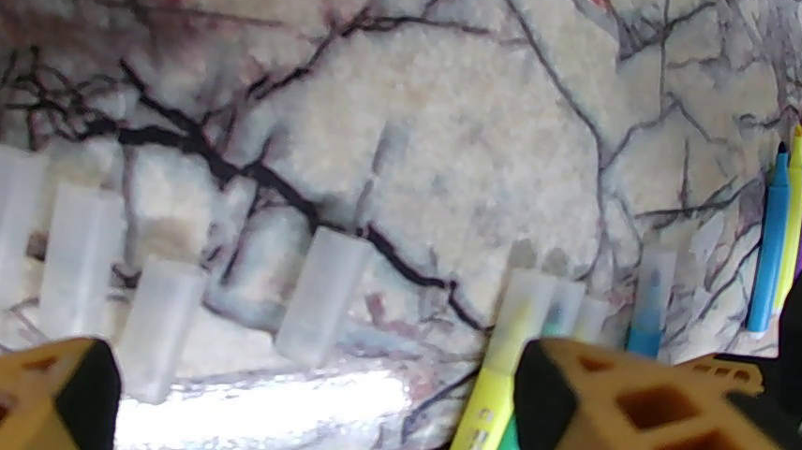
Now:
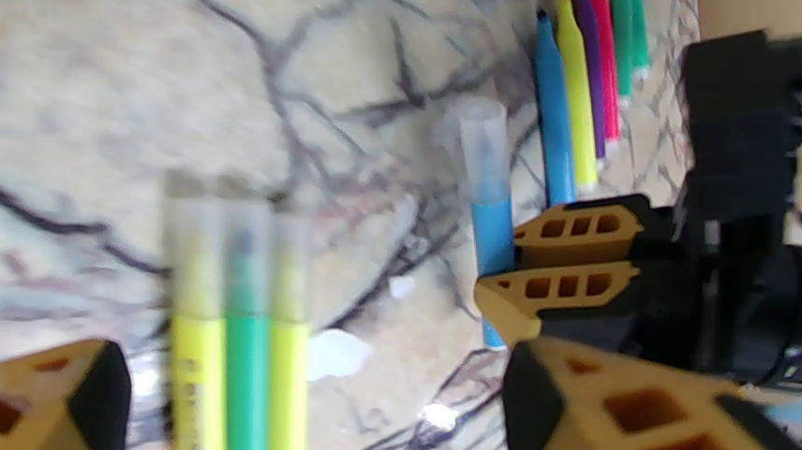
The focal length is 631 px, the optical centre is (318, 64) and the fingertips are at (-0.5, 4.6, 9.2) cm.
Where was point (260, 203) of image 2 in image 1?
[575, 283]
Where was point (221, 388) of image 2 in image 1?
[499, 437]
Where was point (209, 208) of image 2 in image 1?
[542, 281]
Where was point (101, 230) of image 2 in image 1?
[453, 287]
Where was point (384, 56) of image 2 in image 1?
[675, 169]
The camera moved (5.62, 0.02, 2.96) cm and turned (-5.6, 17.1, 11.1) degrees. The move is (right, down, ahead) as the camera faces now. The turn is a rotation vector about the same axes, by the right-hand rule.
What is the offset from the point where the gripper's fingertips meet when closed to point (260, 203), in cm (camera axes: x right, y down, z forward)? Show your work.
In image 1: (575, 283)
Lens distortion: too large to triangulate
Depth ≈ 18.2 cm
Right of the camera = (x − centre x) × depth / focal length = (260 − 318) × 18.2 / 631 = -1.7 cm
Down from the camera = (y − centre y) × depth / focal length = (203 − 64) × 18.2 / 631 = 4.0 cm
Offset = (right, down, depth) − fingertips = (-1.7, 4.0, 18.2) − (-0.5, 4.6, 9.2) = (-1.2, -0.6, 9.0) cm
Between the fingers? no
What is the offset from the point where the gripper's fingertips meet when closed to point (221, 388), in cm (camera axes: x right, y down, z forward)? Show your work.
In image 1: (499, 437)
Lens distortion: too large to triangulate
Depth ≈ 17.0 cm
Right of the camera ≈ -3.0 cm
Down from the camera ≈ 9.9 cm
Offset = (right, down, depth) − fingertips = (-3.0, 9.9, 17.0) − (-0.5, 4.6, 9.2) = (-2.5, 5.3, 7.8) cm
Between the fingers? no
